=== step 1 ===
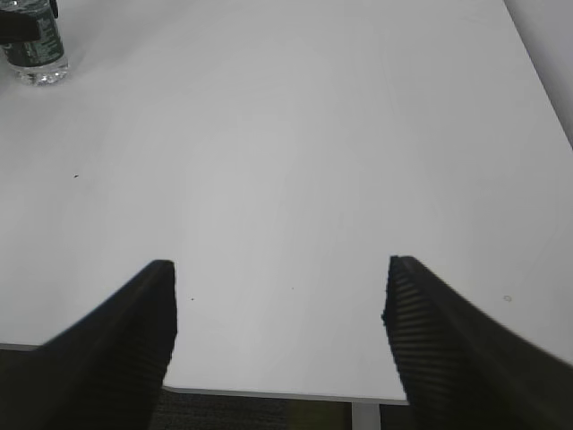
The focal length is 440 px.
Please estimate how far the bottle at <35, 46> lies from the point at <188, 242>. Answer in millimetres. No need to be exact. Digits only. 258
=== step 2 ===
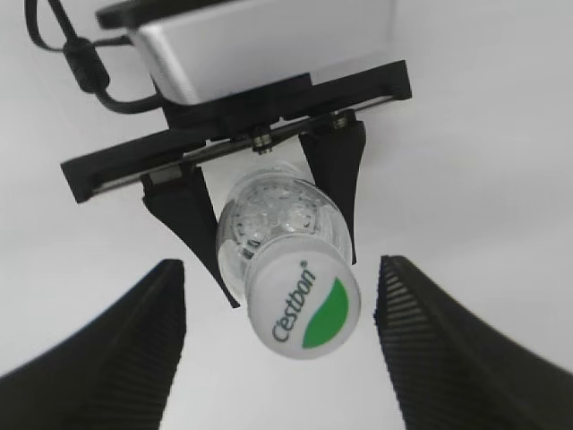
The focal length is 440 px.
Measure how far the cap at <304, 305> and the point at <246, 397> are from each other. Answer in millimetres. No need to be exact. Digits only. 212
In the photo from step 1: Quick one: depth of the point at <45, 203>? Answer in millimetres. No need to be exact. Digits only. 415
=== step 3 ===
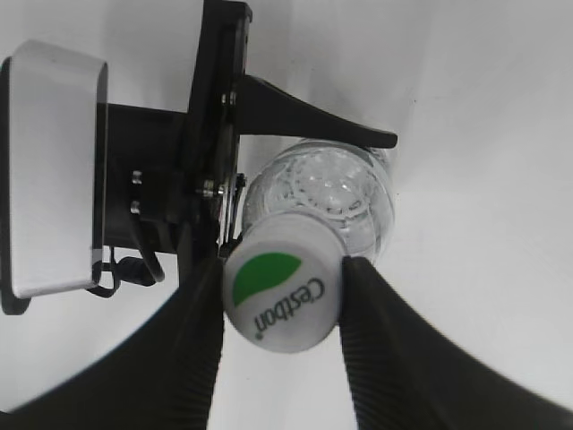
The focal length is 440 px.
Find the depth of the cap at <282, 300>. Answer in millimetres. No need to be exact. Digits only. 104
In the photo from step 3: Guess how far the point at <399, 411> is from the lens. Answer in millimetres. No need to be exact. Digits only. 70
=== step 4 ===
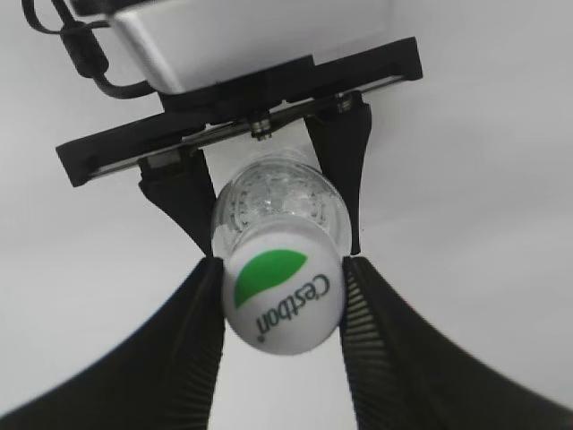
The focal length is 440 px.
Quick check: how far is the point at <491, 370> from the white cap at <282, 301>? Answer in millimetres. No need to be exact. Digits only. 46
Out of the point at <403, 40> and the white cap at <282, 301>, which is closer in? white cap at <282, 301>
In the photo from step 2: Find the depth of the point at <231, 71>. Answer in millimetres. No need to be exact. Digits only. 117
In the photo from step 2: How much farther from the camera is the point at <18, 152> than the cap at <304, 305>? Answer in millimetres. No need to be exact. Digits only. 167
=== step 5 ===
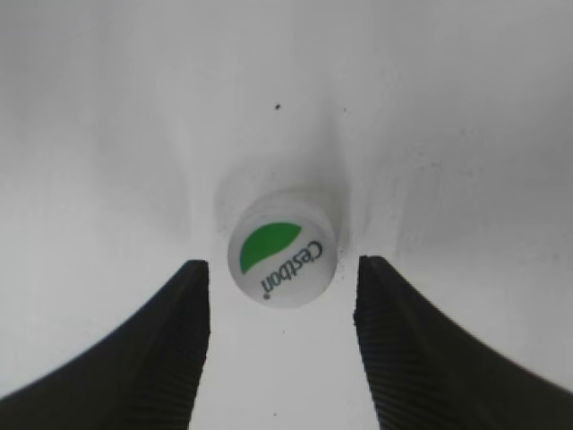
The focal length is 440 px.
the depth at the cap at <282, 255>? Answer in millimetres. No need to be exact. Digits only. 116
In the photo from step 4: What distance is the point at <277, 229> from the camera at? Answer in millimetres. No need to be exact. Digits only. 104
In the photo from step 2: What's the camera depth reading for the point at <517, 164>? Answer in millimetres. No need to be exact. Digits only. 296
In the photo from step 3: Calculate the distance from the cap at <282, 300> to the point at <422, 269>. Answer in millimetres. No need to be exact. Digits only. 194
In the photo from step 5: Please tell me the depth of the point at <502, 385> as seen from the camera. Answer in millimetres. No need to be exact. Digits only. 65
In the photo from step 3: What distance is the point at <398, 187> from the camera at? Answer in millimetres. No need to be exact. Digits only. 268
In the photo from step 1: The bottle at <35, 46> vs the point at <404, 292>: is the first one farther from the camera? Yes
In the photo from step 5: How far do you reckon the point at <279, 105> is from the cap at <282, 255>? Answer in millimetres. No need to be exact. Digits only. 42
